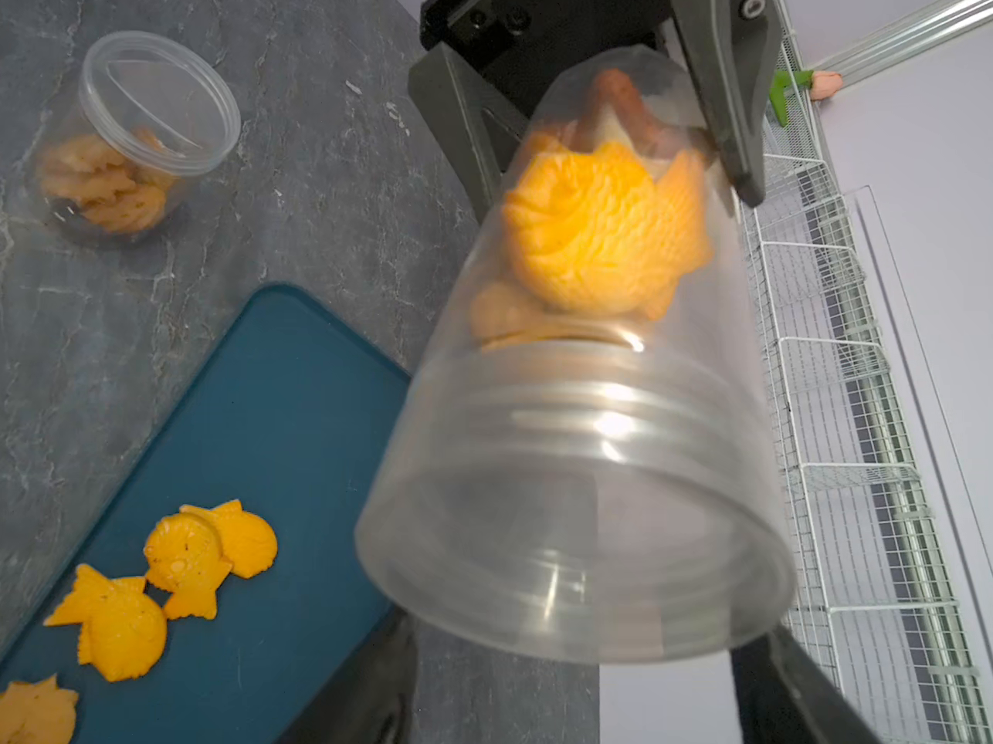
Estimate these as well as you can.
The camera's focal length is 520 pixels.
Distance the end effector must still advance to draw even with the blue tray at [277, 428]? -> 0.256 meters
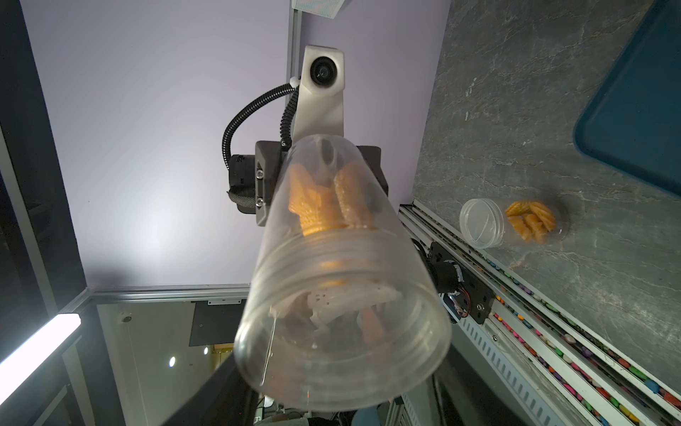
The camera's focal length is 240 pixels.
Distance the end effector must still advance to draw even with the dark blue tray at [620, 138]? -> 0.220 meters
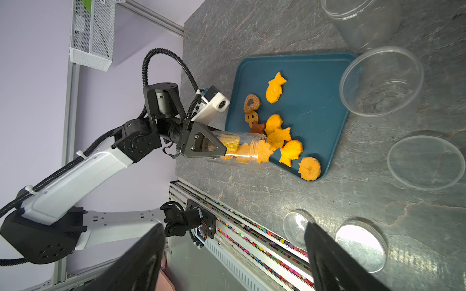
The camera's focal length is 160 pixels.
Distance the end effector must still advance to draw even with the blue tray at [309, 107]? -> 0.258 meters
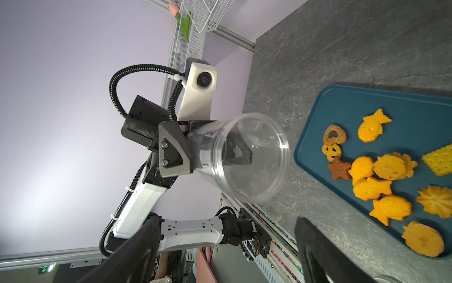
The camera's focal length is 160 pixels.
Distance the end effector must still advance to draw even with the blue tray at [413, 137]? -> 0.185 meters
